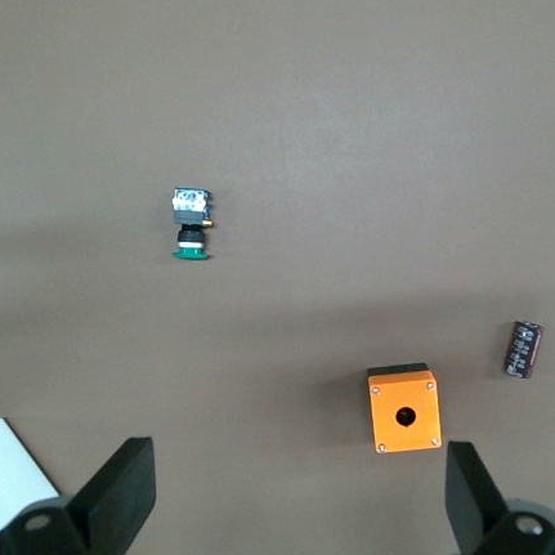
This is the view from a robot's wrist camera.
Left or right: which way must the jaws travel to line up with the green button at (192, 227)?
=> left
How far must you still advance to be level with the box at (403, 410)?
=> ~37.4 centimetres
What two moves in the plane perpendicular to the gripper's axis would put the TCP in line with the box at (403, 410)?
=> right by 8.7 centimetres / down by 13.7 centimetres
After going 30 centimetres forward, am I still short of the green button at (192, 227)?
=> yes
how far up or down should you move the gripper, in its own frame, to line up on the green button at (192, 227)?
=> up by 6.4 centimetres
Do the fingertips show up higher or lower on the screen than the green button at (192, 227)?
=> lower
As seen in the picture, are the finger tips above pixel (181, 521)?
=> yes
